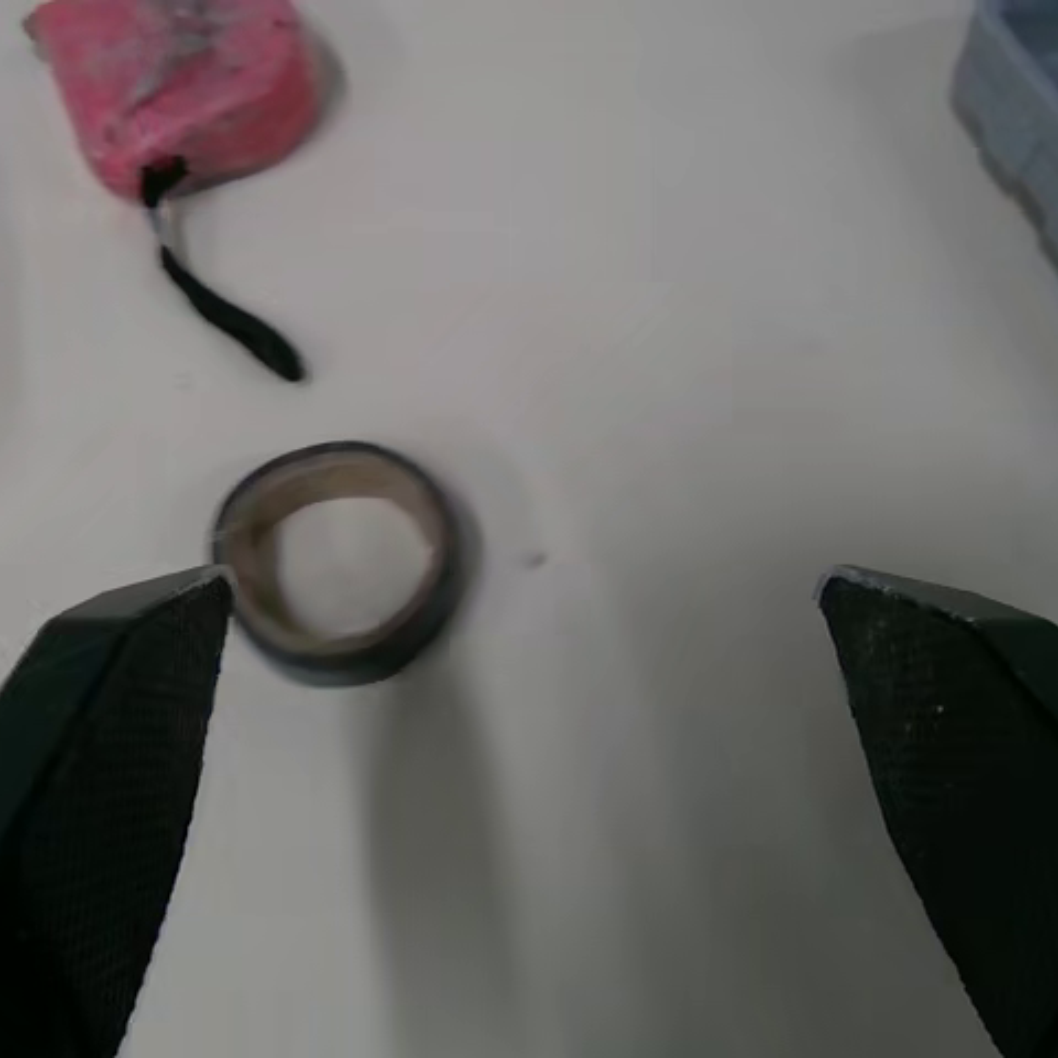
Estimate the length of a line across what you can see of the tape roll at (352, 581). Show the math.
True span ≈ 4.4 cm
Edges: (302, 451), (389, 677)
Span in pixels = √((389 - 302)² + (677 - 451)²) = 242 px
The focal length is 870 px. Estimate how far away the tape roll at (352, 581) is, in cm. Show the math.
Depth = focal length · true span / span in pixels = 870 · 4.4 / 242 = 15.8 cm
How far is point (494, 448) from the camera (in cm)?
16.1
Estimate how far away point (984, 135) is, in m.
0.179
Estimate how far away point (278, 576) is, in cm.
15.2
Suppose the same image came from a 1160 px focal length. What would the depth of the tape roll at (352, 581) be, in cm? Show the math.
Depth = focal length · true span / span in pixels = 1160 · 4.4 / 242 = 21.1 cm
